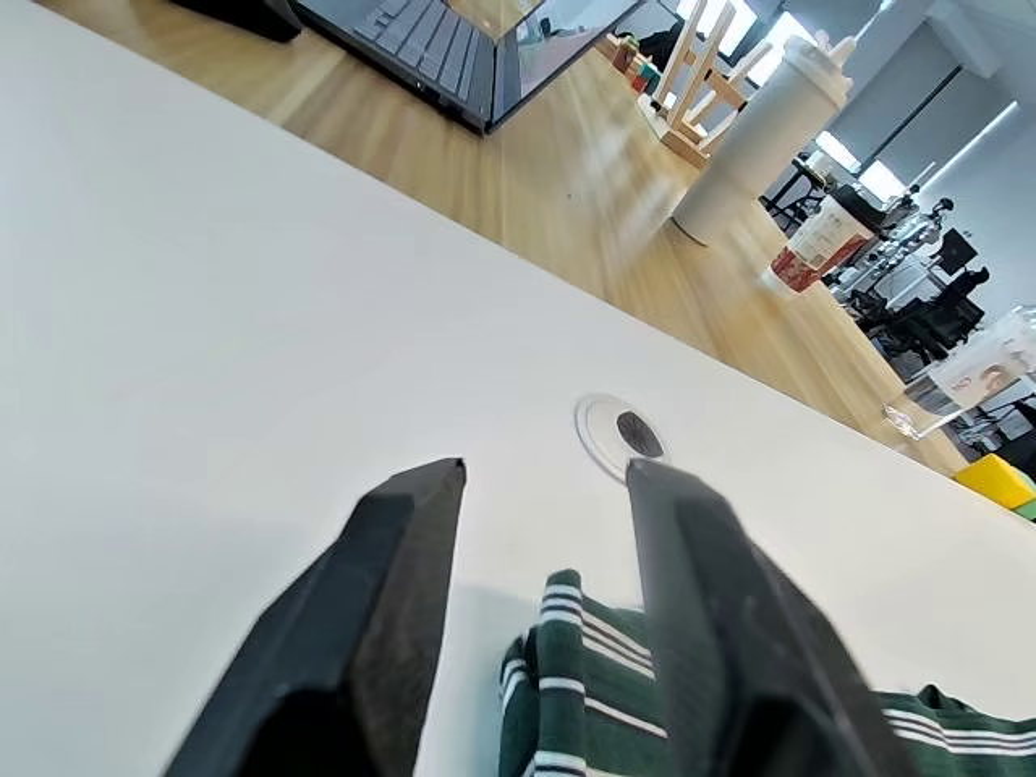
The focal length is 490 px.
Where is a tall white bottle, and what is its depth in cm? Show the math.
Location: (753, 122)
Endpoints: (736, 115), (796, 155)
Size in the image = √((796 - 736)² + (155 - 115)²) = 72 px
True size ≈ 7.6 cm
Distance from the camera = focal length · true size / size in the image = 490 · 7.6 / 72 = 51.7 cm
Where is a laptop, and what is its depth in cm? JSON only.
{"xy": [439, 39], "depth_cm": 48.4}
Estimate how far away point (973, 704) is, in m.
0.265
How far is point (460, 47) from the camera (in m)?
0.505
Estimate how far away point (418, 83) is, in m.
0.395
